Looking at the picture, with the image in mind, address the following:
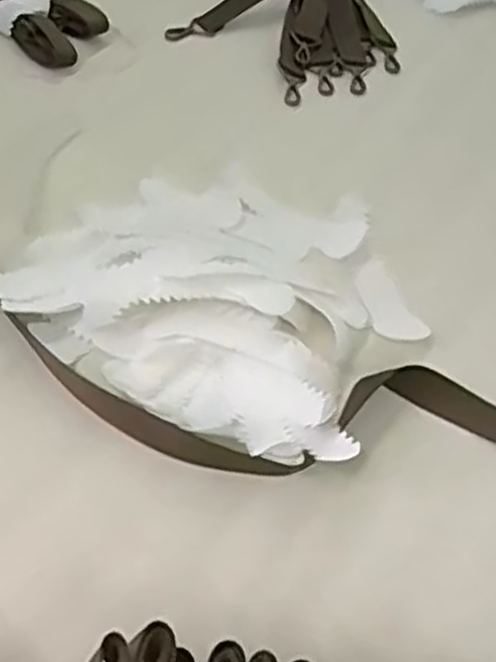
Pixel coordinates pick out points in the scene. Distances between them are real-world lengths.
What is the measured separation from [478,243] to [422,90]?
27.8cm

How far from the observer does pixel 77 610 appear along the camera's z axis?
57.0cm

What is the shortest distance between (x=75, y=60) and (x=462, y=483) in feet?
2.122

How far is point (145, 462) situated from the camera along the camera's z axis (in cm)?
62.3

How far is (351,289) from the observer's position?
30.29 inches

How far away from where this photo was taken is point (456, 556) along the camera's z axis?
1.980 ft

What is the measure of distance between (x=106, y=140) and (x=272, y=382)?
34.2cm

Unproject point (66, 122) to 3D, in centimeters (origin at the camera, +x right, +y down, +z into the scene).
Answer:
(-20.3, -23.3, 84.5)

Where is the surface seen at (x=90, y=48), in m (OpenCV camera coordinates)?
(-0.198, -0.357, 0.946)

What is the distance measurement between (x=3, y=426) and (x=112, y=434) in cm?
9.6

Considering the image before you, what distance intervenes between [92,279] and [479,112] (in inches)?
21.14

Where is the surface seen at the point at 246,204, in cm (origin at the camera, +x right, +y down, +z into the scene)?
(-0.2, -13.1, 80.2)

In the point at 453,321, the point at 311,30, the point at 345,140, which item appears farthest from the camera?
the point at 311,30

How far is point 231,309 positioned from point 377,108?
396 millimetres

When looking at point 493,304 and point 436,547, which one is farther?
point 493,304

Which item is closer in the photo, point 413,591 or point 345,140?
point 413,591

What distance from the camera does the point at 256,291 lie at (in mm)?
682

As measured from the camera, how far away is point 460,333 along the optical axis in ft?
2.465

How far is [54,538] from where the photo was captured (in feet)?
1.949

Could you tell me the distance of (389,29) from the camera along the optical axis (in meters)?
1.063

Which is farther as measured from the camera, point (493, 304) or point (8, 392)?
point (493, 304)

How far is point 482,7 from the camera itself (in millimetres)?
1143

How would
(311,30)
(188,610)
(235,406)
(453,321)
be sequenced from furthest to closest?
1. (311,30)
2. (453,321)
3. (235,406)
4. (188,610)
